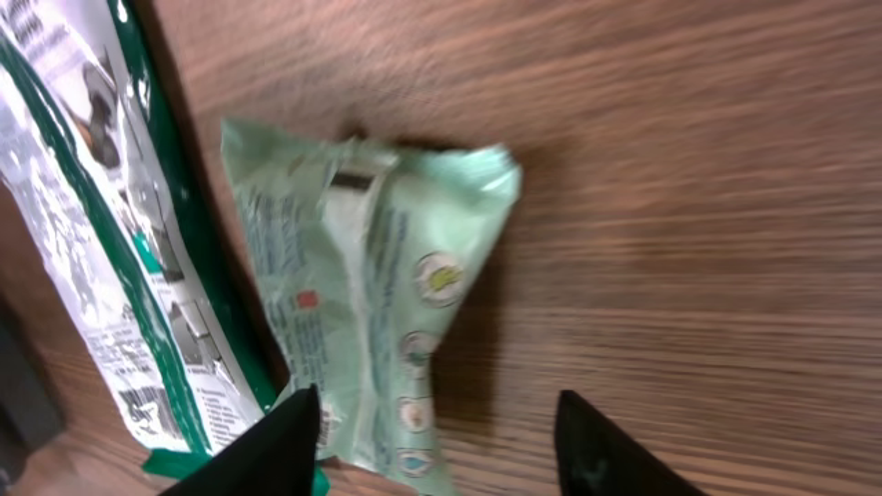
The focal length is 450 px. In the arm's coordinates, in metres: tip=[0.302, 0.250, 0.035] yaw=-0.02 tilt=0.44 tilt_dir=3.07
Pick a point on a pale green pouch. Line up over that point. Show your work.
Pale green pouch: pixel (375, 219)
Going straight down, the gripper lands at: (504, 306)
Gap right in the picture: about -0.023 m
Gap up in the picture: about 0.035 m
Picture right, in the arm's axes = (cos(yaw), sin(yaw)) = (cos(-0.02), sin(-0.02)) = (1.000, -0.020)
Picture up, in the arm's axes = (-sin(yaw), cos(yaw)) = (0.020, 1.000)
Move = gap right * picture right + gap up * picture up = -0.023 * (1.000, -0.020) + 0.035 * (0.020, 1.000) = (-0.022, 0.035) m
New position = tip + move = (0.302, 0.250) + (-0.022, 0.035) = (0.280, 0.285) m
Length of the move = sqrt((-0.022)^2 + 0.035^2) = 0.041 m
Lined up before moving (within 0.02 m)? 0.041 >= 0.02, so no
